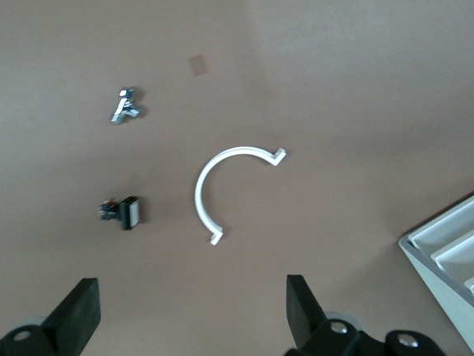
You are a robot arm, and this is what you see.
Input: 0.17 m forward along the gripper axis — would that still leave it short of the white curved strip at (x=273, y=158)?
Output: yes
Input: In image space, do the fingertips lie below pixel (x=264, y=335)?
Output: no
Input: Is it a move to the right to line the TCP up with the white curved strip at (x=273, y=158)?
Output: yes
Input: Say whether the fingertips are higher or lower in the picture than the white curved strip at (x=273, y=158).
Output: lower
